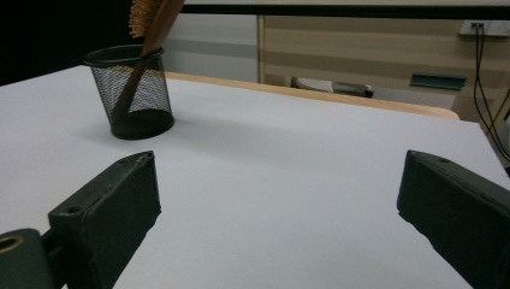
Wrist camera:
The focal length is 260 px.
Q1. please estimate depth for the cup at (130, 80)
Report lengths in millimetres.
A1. 290 mm.

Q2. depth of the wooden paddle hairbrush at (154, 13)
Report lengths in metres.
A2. 0.271 m.

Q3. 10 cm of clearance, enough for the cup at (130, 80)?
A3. Yes.

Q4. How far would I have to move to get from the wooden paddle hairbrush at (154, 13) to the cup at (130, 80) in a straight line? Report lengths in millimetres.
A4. 75 mm.

